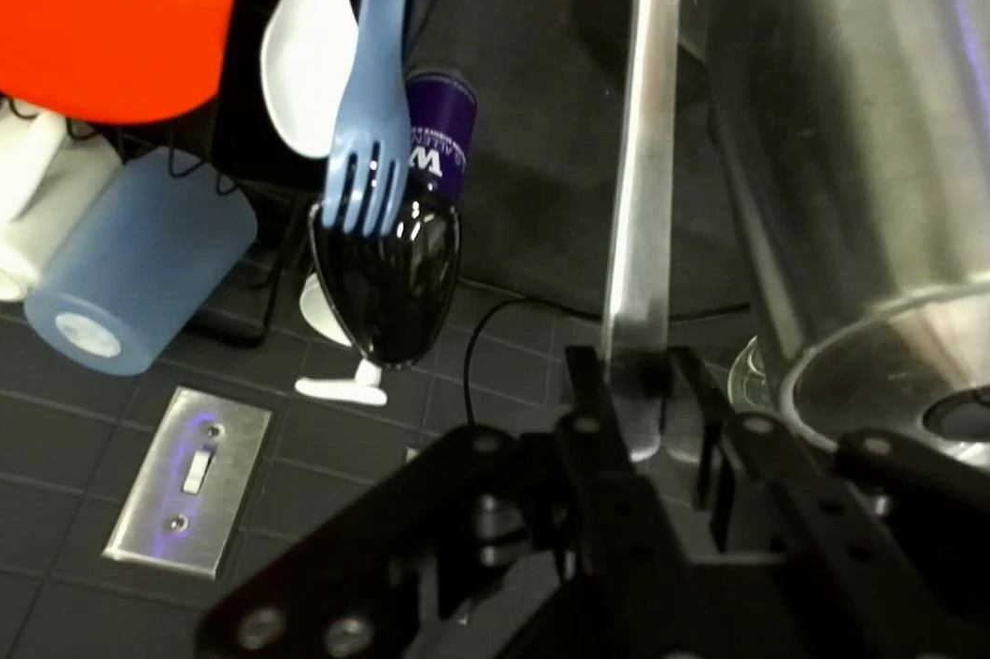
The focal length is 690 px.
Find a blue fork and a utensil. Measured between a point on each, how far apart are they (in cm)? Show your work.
Blue fork: pixel (369, 154), depth ≈ 22.7 cm
Utensil: pixel (306, 58), depth ≈ 22.2 cm
Offset across the image ≈ 3.5 cm
Depth offset = 22.7 - 22.2 = 0.5 cm
Straight-line distance = sqrt(offset across the image^2 + depth offset^2) = sqrt(3.5^2 + 0.5^2) = 3.5 cm
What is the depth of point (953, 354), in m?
0.180
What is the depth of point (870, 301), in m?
0.182
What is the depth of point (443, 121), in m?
0.388
